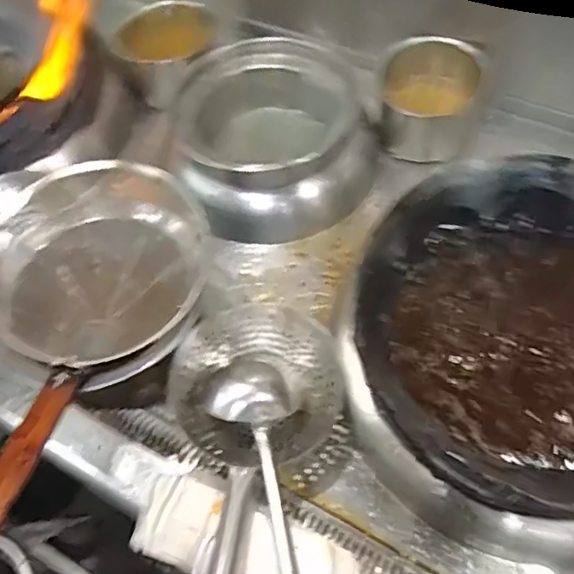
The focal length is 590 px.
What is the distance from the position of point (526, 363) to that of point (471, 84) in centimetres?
57.7

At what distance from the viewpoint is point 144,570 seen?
1572mm

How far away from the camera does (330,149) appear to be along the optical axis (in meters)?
0.991

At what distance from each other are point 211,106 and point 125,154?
0.796ft

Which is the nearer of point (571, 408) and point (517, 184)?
point (571, 408)

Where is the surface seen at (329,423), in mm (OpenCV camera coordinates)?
(57, 183, 791)

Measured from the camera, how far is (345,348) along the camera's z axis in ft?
2.692

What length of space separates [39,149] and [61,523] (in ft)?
2.241

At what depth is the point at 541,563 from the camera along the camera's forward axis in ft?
2.475

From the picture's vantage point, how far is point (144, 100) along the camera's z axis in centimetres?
119.7

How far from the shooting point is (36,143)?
3.408ft

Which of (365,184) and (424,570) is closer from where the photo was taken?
(424,570)

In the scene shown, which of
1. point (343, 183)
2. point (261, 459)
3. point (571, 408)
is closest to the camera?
point (571, 408)

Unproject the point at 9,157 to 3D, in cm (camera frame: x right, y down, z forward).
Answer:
(-48.8, -22.8, 103.6)

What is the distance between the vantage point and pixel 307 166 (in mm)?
1002

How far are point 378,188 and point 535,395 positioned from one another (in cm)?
47.4

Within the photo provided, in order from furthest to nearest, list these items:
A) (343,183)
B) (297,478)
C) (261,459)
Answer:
(343,183)
(297,478)
(261,459)

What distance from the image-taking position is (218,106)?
1.085m

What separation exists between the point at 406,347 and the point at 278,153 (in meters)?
0.577

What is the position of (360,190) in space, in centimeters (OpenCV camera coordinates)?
(12.7, -16.7, 102.1)

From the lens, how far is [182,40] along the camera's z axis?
118.8cm

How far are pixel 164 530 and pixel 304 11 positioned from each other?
118.6cm

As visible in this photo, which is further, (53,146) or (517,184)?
(53,146)
